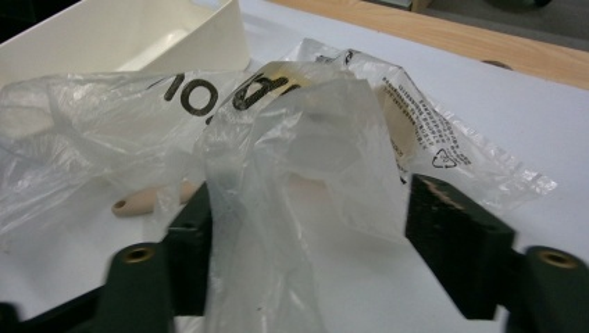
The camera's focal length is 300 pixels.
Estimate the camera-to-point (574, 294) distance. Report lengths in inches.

Around 2.0 inches.

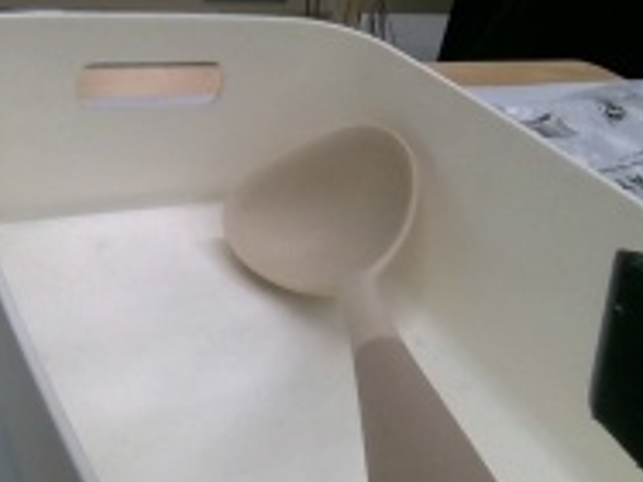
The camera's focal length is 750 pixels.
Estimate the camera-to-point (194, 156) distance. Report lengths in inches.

Around 13.8 inches.

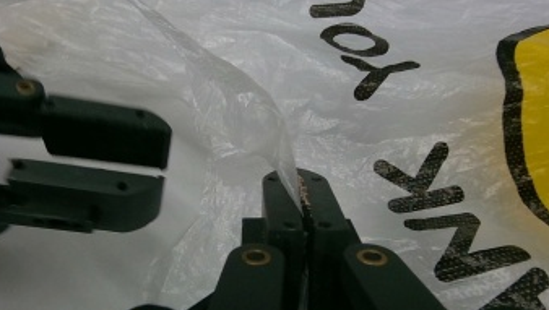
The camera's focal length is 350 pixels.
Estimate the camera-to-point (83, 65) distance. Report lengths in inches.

Around 9.0 inches.

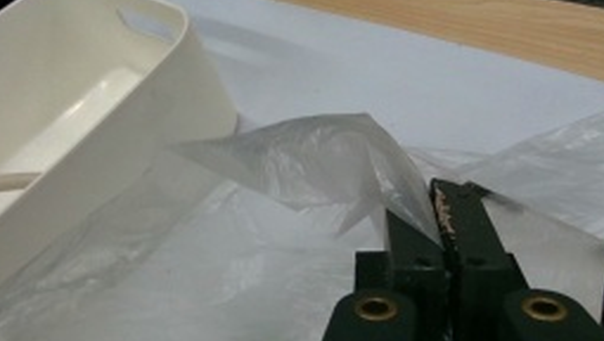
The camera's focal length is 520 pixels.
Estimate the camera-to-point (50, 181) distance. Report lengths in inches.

Around 11.0 inches.

